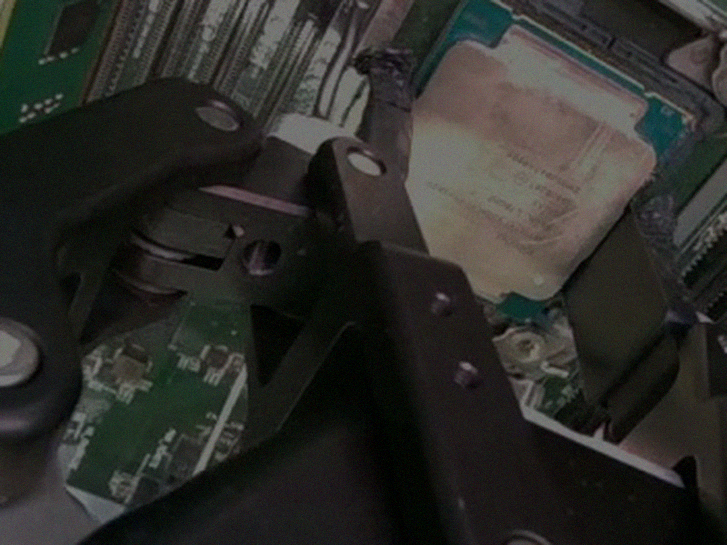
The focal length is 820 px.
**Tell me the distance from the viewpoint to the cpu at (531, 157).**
About 14.1 cm

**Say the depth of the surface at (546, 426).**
About 8.7 cm

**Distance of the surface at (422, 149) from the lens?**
About 14.2 cm

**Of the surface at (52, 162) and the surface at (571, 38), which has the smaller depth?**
The surface at (52, 162)

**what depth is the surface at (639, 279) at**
About 13.5 cm

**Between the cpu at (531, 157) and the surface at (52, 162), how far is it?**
About 8.3 cm

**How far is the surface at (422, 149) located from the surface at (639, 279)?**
About 4.3 cm

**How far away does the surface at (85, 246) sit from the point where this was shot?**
About 8.4 cm

